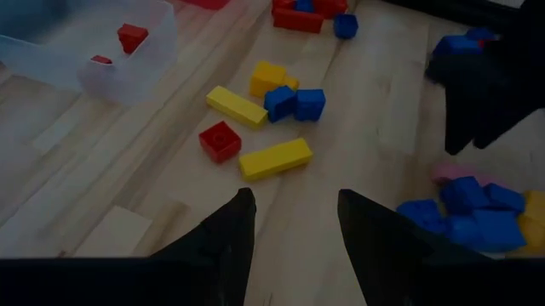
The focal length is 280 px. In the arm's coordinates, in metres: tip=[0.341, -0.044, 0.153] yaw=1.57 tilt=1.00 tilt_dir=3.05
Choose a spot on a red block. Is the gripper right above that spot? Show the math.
Red block: at (220, 140)
Where the gripper would land: (260, 286)
Error right in the image: about -0.048 m
Error up in the image: about 0.132 m
Image right, in the arm's axes = (cos(yaw), sin(yaw)) = (cos(1.57), sin(1.57)) = (0.001, 1.000)
Image up, in the arm's axes = (-sin(yaw), cos(yaw)) = (-1.000, 0.001)
Move = error right * image right + error up * image up = -0.048 * (0.001, 1.000) + 0.132 * (-1.000, 0.001) = (-0.132, -0.048) m
Goal = tip + move = (0.341, -0.044) + (-0.132, -0.048) = (0.209, -0.092) m
Distance to move = sqrt((-0.132)^2 + (-0.048)^2) = 0.140 m
Lined up (within 0.02 m)? 0.140 >= 0.02, so no
